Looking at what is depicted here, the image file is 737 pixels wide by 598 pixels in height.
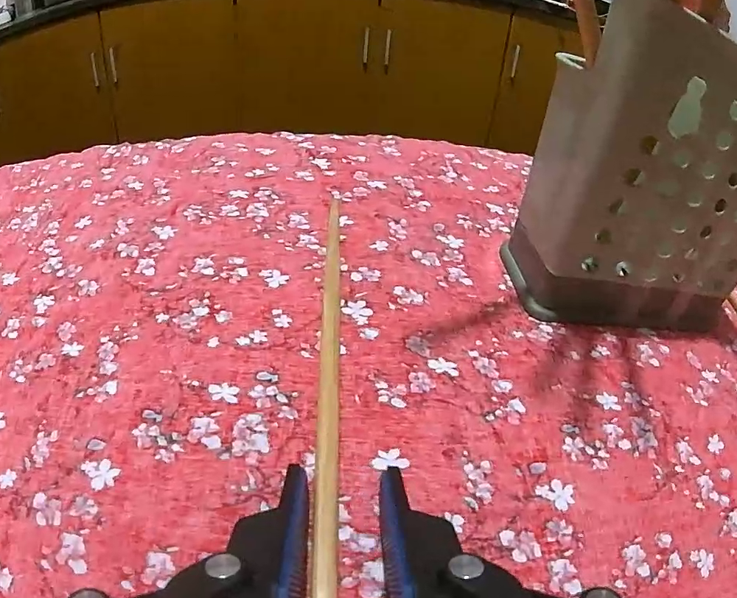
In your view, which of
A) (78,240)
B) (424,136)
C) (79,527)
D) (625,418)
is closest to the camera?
(79,527)

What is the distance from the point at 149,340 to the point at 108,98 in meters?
1.293

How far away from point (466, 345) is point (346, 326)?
4.7 centimetres

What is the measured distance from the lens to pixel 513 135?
1.359m

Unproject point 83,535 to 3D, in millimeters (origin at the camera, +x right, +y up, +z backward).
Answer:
(-84, -66, -99)

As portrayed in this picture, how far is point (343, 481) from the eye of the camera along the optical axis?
0.126 metres

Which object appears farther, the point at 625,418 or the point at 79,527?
the point at 625,418

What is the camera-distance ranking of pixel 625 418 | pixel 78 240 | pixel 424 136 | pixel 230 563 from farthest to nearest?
pixel 424 136, pixel 78 240, pixel 625 418, pixel 230 563

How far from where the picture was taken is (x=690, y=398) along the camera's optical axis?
6.48 inches

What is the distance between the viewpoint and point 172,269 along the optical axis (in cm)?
19.1

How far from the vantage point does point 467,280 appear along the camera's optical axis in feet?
0.672

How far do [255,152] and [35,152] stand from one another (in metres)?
1.348

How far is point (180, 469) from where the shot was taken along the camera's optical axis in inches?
4.78

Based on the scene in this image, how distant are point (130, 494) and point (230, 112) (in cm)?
128.9

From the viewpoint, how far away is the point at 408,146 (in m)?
0.311

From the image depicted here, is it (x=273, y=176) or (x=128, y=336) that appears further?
(x=273, y=176)

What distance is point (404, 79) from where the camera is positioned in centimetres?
120.8

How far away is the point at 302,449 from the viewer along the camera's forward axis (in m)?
0.132

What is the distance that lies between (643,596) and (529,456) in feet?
0.209

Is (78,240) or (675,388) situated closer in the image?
(675,388)

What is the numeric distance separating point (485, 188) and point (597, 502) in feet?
0.668

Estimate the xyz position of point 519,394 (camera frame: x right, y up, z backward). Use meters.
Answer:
(0.056, -0.033, -0.157)

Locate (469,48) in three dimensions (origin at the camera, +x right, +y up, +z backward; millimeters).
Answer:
(296, 737, -1154)
